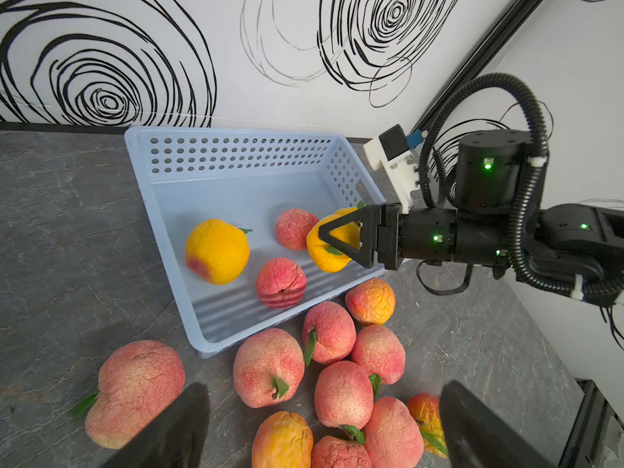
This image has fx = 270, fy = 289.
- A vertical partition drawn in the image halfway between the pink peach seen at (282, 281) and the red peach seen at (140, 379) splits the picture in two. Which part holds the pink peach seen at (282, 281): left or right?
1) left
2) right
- 2
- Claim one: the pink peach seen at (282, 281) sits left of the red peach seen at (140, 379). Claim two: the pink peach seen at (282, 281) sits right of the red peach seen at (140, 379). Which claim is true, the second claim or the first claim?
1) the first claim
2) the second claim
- 2
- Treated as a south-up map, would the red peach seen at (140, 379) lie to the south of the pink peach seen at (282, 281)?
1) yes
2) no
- 2
